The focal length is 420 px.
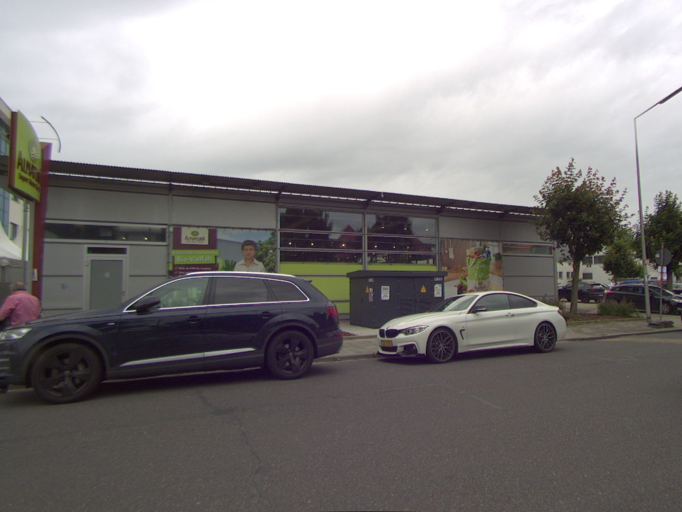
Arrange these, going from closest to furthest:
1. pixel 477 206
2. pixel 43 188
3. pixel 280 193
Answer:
pixel 43 188 → pixel 280 193 → pixel 477 206

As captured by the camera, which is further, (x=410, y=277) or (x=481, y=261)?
(x=481, y=261)

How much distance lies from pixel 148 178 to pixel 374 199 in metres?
8.50

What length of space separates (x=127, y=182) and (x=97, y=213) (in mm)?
1327

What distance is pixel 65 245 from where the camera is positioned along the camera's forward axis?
45.8 ft

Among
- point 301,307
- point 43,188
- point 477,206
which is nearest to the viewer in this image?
point 301,307

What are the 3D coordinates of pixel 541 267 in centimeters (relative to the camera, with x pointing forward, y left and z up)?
(2169, -1074, -57)

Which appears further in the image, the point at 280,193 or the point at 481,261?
the point at 481,261

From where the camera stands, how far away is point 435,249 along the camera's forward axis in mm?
19142

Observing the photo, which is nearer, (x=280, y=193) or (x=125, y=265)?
(x=125, y=265)

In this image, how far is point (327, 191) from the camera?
16.9m

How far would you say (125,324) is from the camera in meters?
6.06

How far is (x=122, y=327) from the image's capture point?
19.8 feet

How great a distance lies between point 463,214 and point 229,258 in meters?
11.0

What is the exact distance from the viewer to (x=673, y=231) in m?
21.9

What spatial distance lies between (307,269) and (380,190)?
165 inches

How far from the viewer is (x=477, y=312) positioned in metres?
8.50

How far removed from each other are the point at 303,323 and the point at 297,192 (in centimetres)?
1019

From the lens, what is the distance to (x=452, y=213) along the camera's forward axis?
19.6 metres

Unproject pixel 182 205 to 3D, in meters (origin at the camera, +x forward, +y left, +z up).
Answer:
(15.29, 5.56, 1.69)

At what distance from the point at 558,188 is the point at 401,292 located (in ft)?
30.0

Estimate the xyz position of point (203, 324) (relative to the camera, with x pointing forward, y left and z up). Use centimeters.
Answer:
(641, 203, -98)

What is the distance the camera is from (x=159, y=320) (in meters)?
6.24
